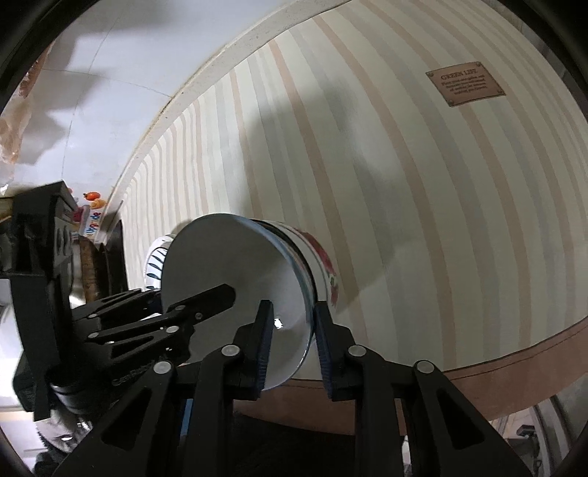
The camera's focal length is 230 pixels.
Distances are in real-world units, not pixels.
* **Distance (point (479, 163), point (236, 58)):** 36.4 centimetres
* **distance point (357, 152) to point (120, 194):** 69.0 centimetres
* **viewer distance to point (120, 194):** 53.3 centimetres
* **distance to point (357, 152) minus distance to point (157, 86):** -8.0 centimetres
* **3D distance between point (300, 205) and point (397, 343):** 15.9 centimetres
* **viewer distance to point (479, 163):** 12.7 centimetres
